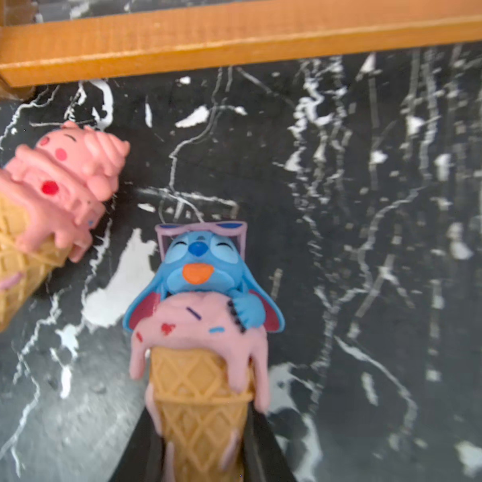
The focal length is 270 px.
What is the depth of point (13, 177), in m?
0.085
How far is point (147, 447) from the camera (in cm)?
6.5
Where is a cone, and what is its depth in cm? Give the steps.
Location: (204, 412)
Edges: (160, 414), (247, 414)
Apparent size = 247 − 160 = 87 px
Physical size ≈ 2.2 cm
Depth = focal length × physical size / apparent size = 270 × 2.2 / 87 = 6.8 cm
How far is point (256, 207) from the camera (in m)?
0.118
